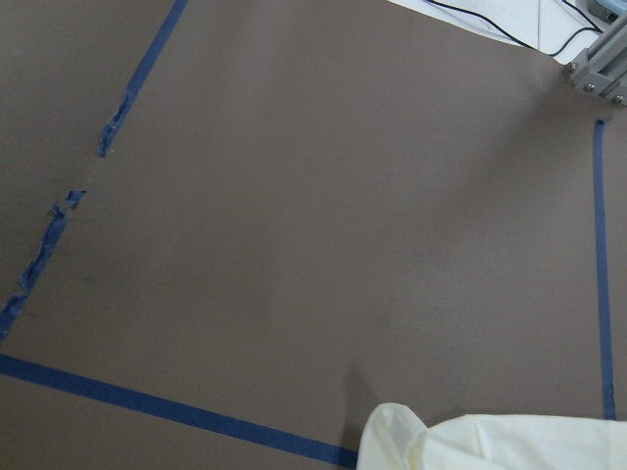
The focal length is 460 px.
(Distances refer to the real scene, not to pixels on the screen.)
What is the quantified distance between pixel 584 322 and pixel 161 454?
31.1 centimetres

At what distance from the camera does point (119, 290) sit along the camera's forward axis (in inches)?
11.14

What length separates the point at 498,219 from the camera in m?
0.367

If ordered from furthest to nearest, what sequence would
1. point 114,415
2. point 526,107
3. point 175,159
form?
1. point 526,107
2. point 175,159
3. point 114,415

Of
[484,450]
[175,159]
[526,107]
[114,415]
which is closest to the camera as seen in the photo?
[114,415]

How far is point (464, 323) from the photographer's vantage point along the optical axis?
0.325 meters

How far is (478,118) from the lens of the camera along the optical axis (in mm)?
406

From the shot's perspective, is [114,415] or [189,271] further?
[189,271]

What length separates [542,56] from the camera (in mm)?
458

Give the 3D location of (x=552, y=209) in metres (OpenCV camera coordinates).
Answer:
(0.201, -0.024, 0.384)

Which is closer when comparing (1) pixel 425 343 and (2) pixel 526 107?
(1) pixel 425 343

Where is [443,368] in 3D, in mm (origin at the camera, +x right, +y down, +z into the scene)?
(87, 88, 308)

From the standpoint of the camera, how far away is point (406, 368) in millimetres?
302

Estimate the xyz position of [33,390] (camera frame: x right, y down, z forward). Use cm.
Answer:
(-15.6, 8.5, 25.2)

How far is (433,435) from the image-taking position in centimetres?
28.5

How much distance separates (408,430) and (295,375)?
0.078 metres

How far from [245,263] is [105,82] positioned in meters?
0.175

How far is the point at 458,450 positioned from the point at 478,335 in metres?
0.080

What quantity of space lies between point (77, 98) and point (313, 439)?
285 millimetres

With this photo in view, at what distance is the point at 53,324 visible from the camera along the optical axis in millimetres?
268

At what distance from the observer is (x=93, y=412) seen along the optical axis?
25.4 cm

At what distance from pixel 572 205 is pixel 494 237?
0.090 m
